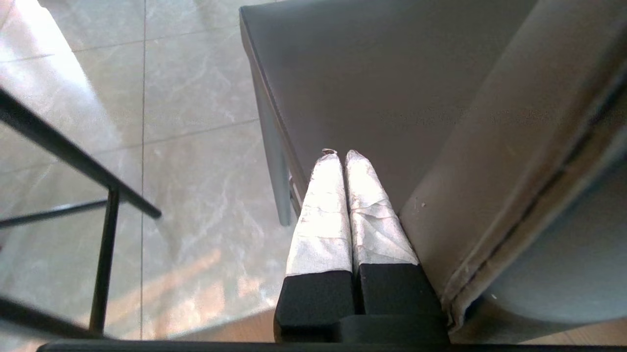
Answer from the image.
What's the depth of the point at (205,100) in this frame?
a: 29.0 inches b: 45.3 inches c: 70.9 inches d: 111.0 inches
b: 45.3 inches

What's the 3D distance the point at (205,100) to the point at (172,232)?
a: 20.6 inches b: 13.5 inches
a: 20.6 inches

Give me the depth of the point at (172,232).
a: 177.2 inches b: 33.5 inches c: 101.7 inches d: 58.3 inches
b: 33.5 inches

